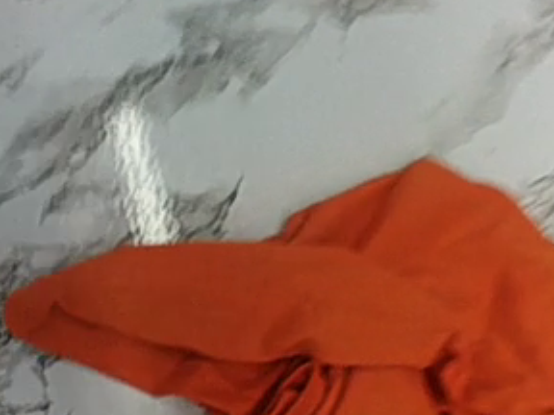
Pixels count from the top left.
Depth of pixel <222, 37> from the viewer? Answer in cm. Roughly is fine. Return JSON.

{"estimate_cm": 25}

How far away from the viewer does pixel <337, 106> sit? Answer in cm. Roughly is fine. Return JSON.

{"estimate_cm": 25}

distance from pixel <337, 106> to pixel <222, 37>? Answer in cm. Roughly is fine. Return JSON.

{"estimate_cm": 5}

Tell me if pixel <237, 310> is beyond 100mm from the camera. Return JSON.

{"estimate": true}

